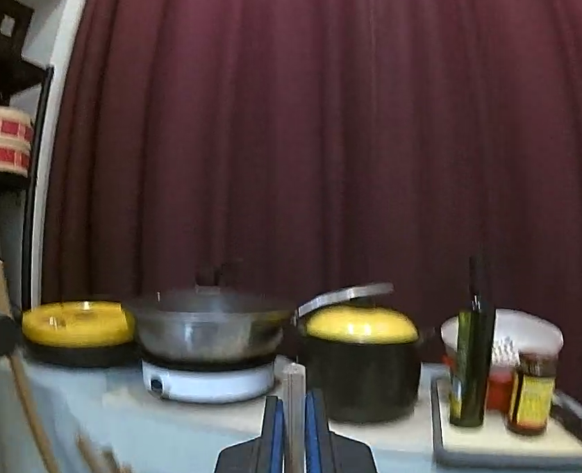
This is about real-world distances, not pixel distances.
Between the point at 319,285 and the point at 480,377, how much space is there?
569mm

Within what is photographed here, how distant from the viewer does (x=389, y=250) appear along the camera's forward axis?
99.1cm

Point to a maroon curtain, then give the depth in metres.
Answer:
(358, 113), 1.061 metres

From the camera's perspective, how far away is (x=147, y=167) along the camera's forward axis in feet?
4.03

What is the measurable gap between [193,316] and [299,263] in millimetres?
477

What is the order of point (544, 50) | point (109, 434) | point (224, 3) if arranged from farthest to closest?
point (224, 3) → point (544, 50) → point (109, 434)

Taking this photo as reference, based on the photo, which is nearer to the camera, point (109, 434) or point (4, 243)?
point (109, 434)

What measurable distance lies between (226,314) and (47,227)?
85.3cm

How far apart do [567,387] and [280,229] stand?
827 mm

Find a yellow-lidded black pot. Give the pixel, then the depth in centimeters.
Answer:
[364,363], 63.0 centimeters

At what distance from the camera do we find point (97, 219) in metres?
1.23

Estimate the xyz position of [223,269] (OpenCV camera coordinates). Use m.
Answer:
(-0.134, 0.065, 0.845)

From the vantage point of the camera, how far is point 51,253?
118.2cm

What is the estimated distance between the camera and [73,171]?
3.930 ft

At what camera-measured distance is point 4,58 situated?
0.94 m

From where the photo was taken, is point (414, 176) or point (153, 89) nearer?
point (414, 176)

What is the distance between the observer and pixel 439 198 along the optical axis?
38.16 inches

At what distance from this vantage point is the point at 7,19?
3.879ft

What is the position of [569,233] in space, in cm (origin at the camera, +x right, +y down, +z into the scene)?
(65.1, -3.2, 85.1)
